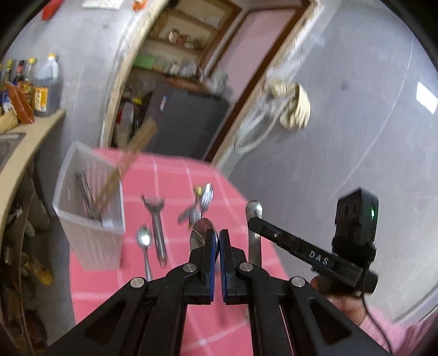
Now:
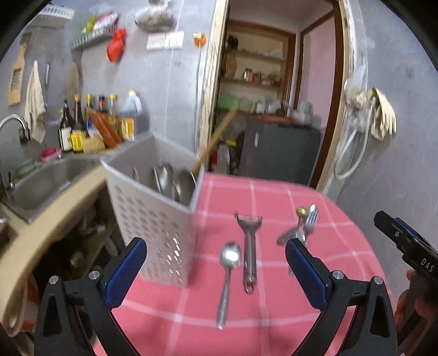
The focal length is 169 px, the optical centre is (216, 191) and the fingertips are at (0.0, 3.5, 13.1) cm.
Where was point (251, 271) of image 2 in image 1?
[162, 248]
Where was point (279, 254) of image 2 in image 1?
[181, 232]
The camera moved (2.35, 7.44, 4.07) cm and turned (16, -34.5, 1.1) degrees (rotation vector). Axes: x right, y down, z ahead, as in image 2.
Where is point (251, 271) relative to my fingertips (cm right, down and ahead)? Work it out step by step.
Same point in image 1: (162, 248)
Lens distortion: too large to triangulate
Depth ≈ 21.9 cm
Right of the camera ≈ 5.1 cm
Down from the camera ≈ 11.5 cm
Offset = (right, down, depth) − fingertips = (5.1, 11.5, 21.9) − (0.0, 3.5, 13.1) = (5.1, 8.0, 8.8) cm
Between the fingers? no
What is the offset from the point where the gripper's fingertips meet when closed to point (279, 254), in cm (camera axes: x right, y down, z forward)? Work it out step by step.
Same point in image 1: (181, 232)
Lens distortion: too large to triangulate
Depth ≈ 26.3 cm
Right of the camera ≈ 10.8 cm
Down from the camera ≈ 11.0 cm
Offset = (right, down, depth) − fingertips = (10.8, 11.0, 26.3) − (0.0, 3.5, 13.1) = (10.8, 7.5, 13.2) cm
Between the fingers? no
